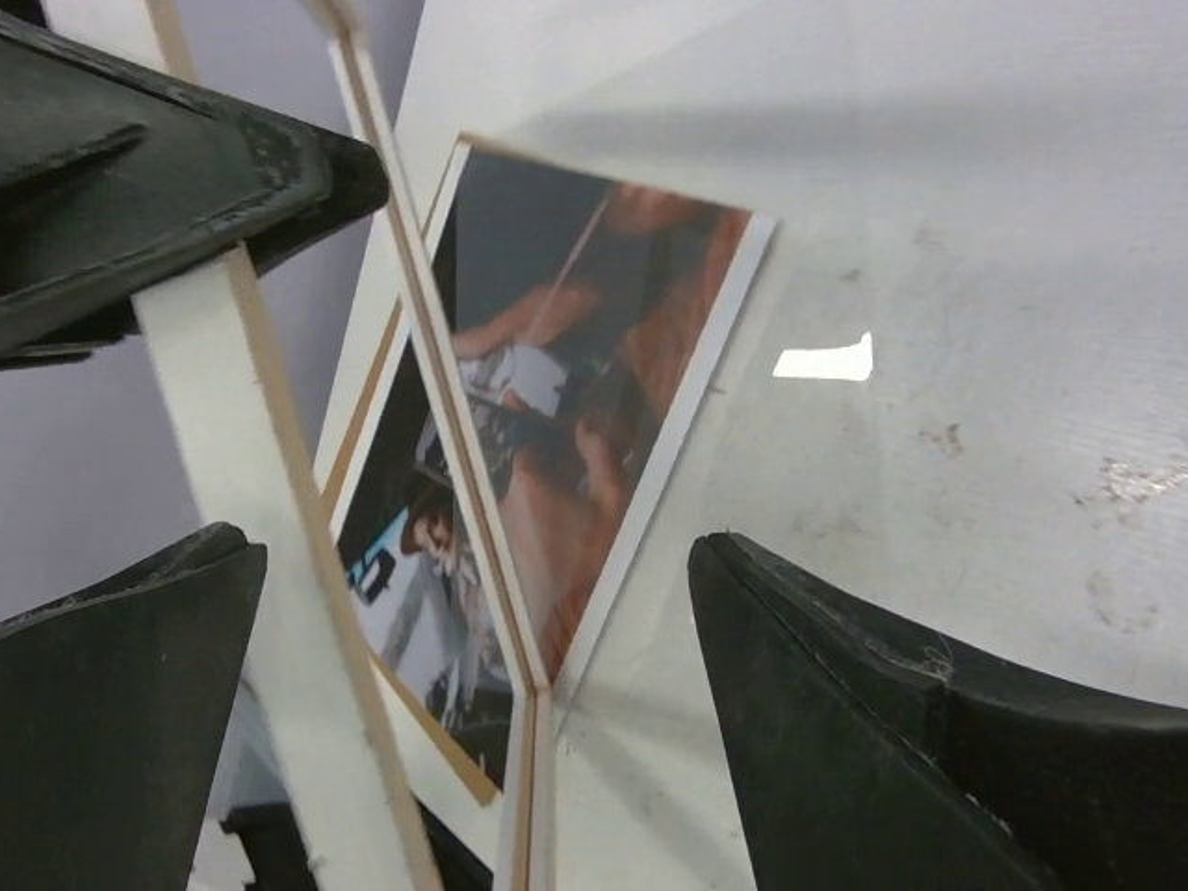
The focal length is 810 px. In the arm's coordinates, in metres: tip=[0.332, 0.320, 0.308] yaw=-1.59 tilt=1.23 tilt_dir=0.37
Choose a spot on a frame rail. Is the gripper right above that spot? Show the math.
Frame rail: at (264, 483)
Going straight down, the gripper lands at: (973, 574)
Gap right in the image ≈ -0.039 m
Gap up in the image ≈ 0.013 m
Image right, in the arm's axes = (cos(yaw), sin(yaw)) = (cos(-1.59), sin(-1.59)) = (-0.019, -1.000)
Image up, in the arm's axes = (-sin(yaw), cos(yaw)) = (1.000, -0.019)
Move = gap right · image right + gap up · image up = -0.039 · (-0.019, -1.000) + 0.013 · (1.000, -0.019) = (0.014, 0.039) m
Target = tip + move = (0.332, 0.320) + (0.014, 0.039) = (0.346, 0.359) m
Length of the move = √(0.014² + 0.039²) = 0.041 m
Lined up (within 0.02 m)? 0.041 ≥ 0.02, so no
